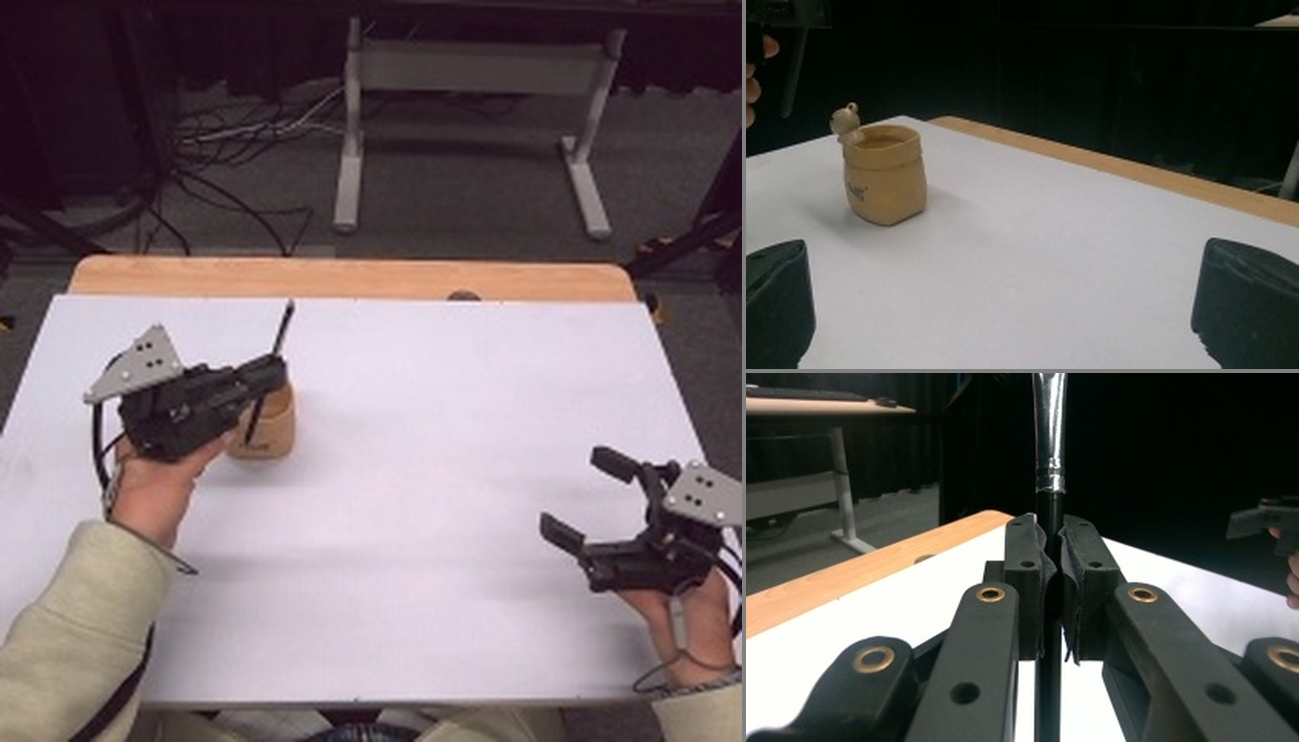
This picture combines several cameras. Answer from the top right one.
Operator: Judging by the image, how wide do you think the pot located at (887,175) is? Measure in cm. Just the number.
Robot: 7.5
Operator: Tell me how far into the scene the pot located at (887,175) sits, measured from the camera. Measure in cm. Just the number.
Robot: 37.3
